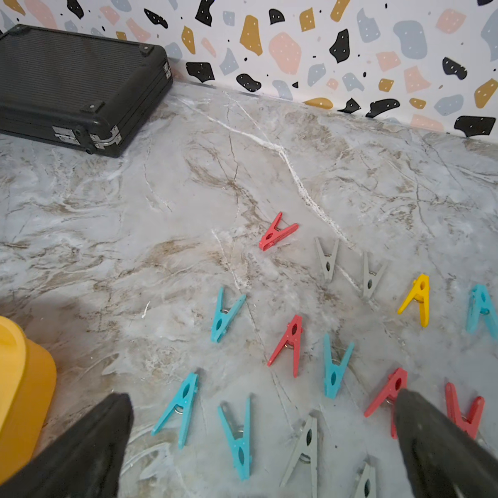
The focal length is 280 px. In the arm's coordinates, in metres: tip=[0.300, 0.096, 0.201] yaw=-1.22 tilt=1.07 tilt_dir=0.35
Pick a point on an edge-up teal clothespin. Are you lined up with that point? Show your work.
Edge-up teal clothespin: at (238, 445)
Spot straight below the gripper: (267, 436)
Gap right in the image ≈ -0.025 m
Gap up in the image ≈ -0.006 m
Image right, in the arm's axes = (cos(yaw), sin(yaw)) = (cos(-1.22), sin(-1.22)) = (0.344, -0.939)
Image up, in the arm's axes = (-sin(yaw), cos(yaw)) = (0.939, 0.344)
Move = gap right × image right + gap up × image up = -0.025 × (0.344, -0.939) + (-0.006) × (0.939, 0.344) = (-0.014, 0.021) m
Target = tip + move = (0.300, 0.096) + (-0.014, 0.021) = (0.286, 0.117) m
Length of the move = √((-0.014)² + 0.021²) = 0.025 m
Lined up (within 0.02 m)? 0.025 ≥ 0.02, so no
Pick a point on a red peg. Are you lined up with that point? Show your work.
Red peg: at (388, 395)
Spot straight below the gripper: (267, 436)
Gap right in the image ≈ 0.110 m
Gap up in the image ≈ 0.031 m
Image right, in the arm's axes = (cos(yaw), sin(yaw)) = (cos(-1.22), sin(-1.22)) = (0.344, -0.939)
Image up, in the arm's axes = (-sin(yaw), cos(yaw)) = (0.939, 0.344)
Move = gap right × image right + gap up × image up = 0.110 × (0.344, -0.939) + 0.031 × (0.939, 0.344) = (0.067, -0.093) m
Target = tip + move = (0.300, 0.096) + (0.067, -0.093) = (0.367, 0.003) m
Length of the move = √(0.067² + (-0.093)²) = 0.115 m
Lined up (within 0.02 m)? 0.115 ≥ 0.02, so no
